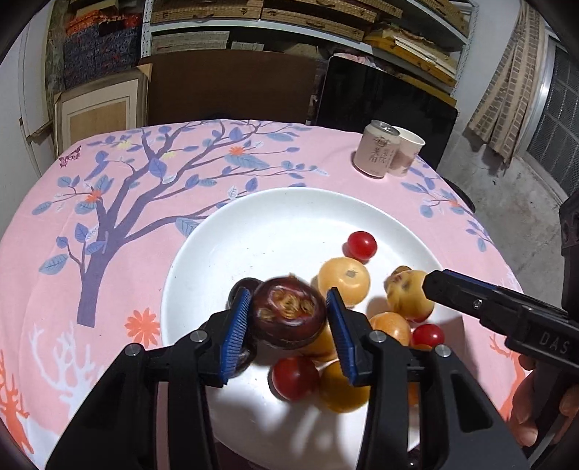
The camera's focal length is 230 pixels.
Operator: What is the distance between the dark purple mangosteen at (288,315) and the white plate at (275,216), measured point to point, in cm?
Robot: 13.3 centimetres
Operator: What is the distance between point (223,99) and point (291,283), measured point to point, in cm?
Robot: 112.1 centimetres
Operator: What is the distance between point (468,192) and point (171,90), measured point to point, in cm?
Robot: 188.4 centimetres
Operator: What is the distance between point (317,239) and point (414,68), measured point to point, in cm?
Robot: 142.2 centimetres
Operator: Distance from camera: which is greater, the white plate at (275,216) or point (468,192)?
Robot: I'd go with point (468,192).
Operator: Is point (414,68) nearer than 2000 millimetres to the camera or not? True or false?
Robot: true
